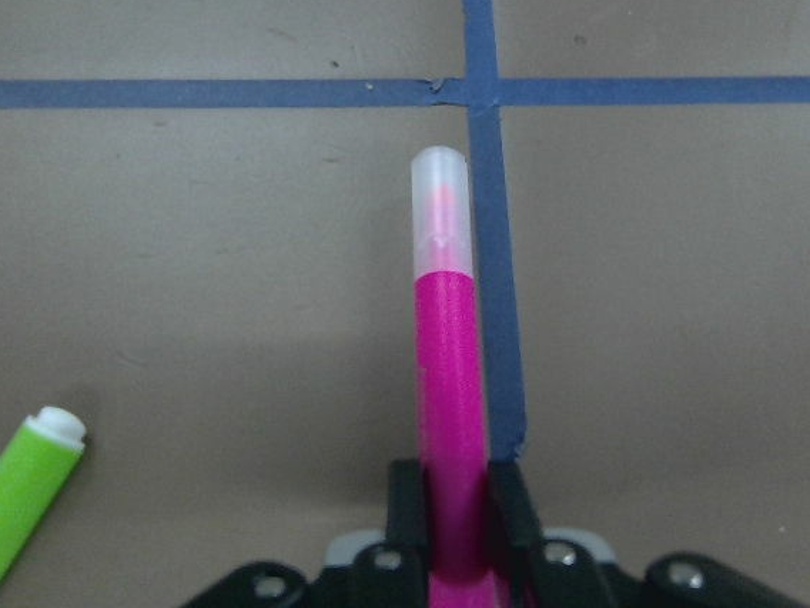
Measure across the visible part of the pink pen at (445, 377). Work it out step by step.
Physical size ≈ 1.4 cm
Endpoints: (419, 379), (480, 376)
Size in pixels = √((480 - 419)² + (379 - 376)²) = 61 px
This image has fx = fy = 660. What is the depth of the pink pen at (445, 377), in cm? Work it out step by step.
Distance = focal length × physical size / size in pixels = 660 × 1.4 / 61 = 15.1 cm
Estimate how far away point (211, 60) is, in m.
0.211
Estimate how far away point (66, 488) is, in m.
0.168
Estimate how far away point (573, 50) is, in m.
0.215
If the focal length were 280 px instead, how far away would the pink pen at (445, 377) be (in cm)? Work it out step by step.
Distance = focal length × physical size / size in pixels = 280 × 1.4 / 61 = 6.4 cm
